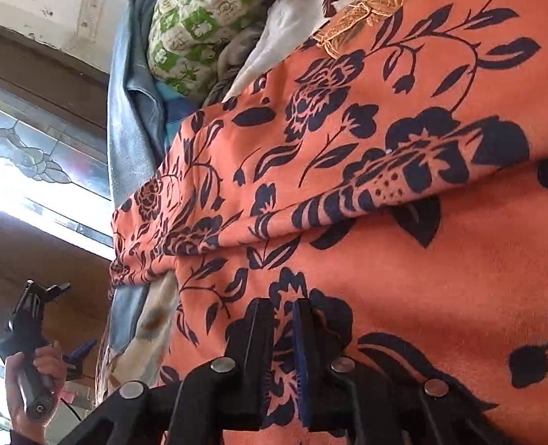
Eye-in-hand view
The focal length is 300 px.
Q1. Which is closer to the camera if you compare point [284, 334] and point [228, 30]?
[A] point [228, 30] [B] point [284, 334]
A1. B

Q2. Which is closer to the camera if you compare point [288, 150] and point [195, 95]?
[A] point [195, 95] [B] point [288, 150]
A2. B

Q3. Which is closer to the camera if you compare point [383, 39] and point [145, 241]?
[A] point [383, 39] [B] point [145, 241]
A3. A

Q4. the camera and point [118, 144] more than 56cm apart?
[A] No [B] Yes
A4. A

